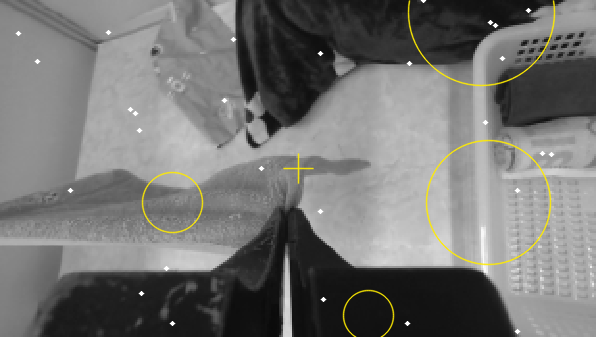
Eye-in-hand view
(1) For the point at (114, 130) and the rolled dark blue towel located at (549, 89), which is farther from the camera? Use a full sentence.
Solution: When the point at (114, 130) and the rolled dark blue towel located at (549, 89) are compared by camera distance, the farther is the point at (114, 130).
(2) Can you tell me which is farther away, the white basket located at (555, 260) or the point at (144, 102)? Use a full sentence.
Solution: Comparing the point at (144, 102) and the white basket located at (555, 260), the more distant object is the point at (144, 102).
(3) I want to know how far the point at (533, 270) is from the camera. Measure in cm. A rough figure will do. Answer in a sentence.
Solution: The distance between the camera and the point at (533, 270) comes out to 38 centimetres.
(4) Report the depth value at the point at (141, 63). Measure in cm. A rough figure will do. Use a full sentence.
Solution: The camera is separated from the point at (141, 63) by 77 centimetres.
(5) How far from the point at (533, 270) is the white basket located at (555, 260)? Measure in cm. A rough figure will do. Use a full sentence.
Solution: A string stretched from the white basket located at (555, 260) to the point at (533, 270) would measure 3 centimetres.
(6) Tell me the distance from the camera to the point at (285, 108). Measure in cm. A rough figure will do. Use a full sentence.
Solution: From the lens, the point at (285, 108) is about 50 centimetres away.
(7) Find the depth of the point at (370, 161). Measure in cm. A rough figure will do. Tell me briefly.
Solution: The point at (370, 161) sits 49 centimetres from the camera.
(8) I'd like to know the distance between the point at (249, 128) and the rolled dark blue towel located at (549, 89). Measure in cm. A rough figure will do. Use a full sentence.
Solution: From the point at (249, 128) to the rolled dark blue towel located at (549, 89) it is 44 centimetres.
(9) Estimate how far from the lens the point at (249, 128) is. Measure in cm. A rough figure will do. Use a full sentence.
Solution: The distance from the camera to the point at (249, 128) is 57 centimetres.
